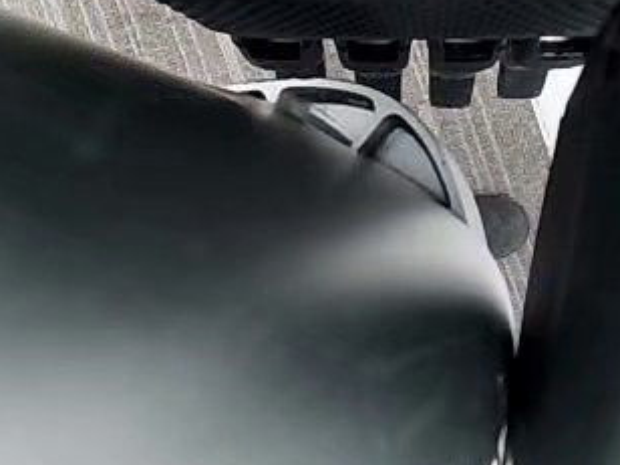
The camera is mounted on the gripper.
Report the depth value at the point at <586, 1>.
5.9 cm

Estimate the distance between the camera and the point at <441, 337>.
6.6 cm

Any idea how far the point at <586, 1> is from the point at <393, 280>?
3.7 cm

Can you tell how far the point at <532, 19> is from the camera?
6.7 cm

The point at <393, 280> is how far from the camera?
6.5 cm

